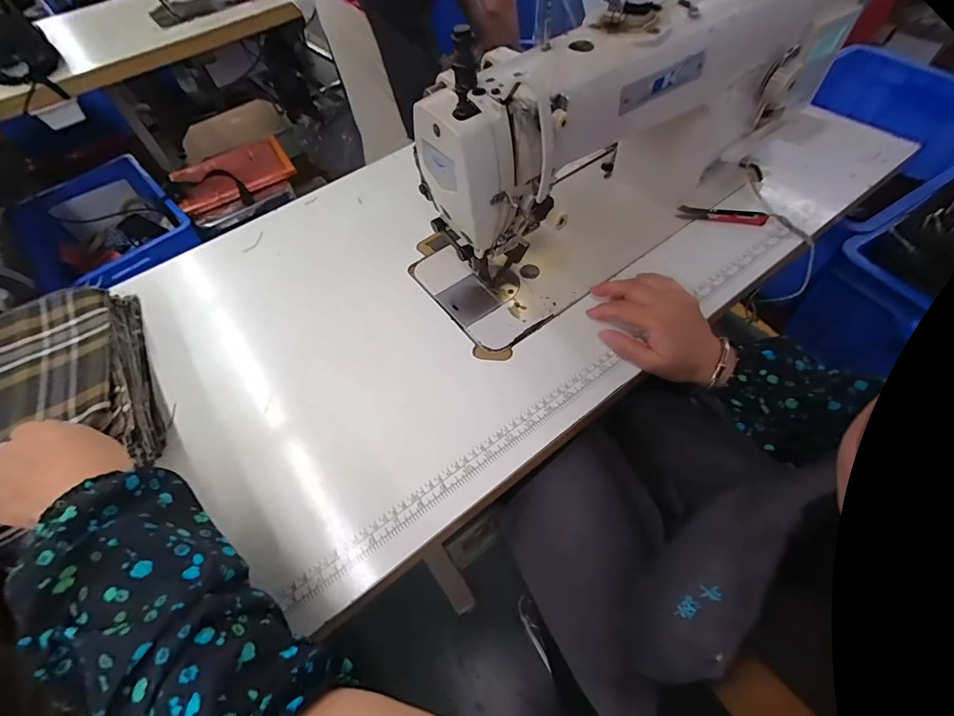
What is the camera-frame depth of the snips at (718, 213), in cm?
54.4
